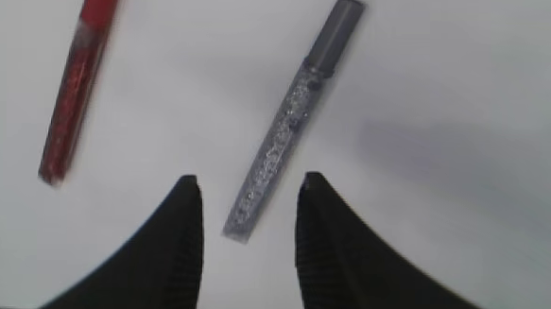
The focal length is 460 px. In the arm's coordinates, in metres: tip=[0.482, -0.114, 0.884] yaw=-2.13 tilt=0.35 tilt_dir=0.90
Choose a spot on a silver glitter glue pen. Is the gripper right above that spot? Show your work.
Silver glitter glue pen: at (296, 112)
Where the gripper would land: (310, 80)
Offset right in the image ≈ -0.005 m
Offset up in the image ≈ -0.015 m
Image right, in the arm's axes = (cos(yaw), sin(yaw)) = (cos(-2.13), sin(-2.13)) = (-0.531, -0.848)
Image up, in the arm's axes = (-sin(yaw), cos(yaw)) = (0.848, -0.531)
Move = offset right × image right + offset up × image up = -0.005 × (-0.531, -0.848) + (-0.015) × (0.848, -0.531) = (-0.010, 0.012) m
New position = tip + move = (0.482, -0.114) + (-0.010, 0.012) = (0.472, -0.102) m
Length of the move = √((-0.010)² + 0.012²) = 0.016 m
Lined up (within 0.02 m)? 0.016 < 0.02, so yes
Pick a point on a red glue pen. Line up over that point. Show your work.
Red glue pen: at (83, 66)
Where the gripper would land: (310, 80)
Offset right in the image ≈ -0.111 m
Offset up in the image ≈ -0.006 m, ignoring height (the point only appears above the landing spot because of the viewpoint)
Image right, in the arm's axes = (cos(yaw), sin(yaw)) = (cos(-2.13), sin(-2.13)) = (-0.531, -0.848)
Image up, in the arm's axes = (-sin(yaw), cos(yaw)) = (0.848, -0.531)
Move = offset right × image right + offset up × image up = -0.111 × (-0.531, -0.848) + (-0.006) × (0.848, -0.531) = (0.054, 0.097) m
New position = tip + move = (0.482, -0.114) + (0.054, 0.097) = (0.536, -0.017) m
Length of the move = √(0.054² + 0.097²) = 0.111 m
Lined up to begin with (within 0.02 m)? 0.111 ≥ 0.02, so no
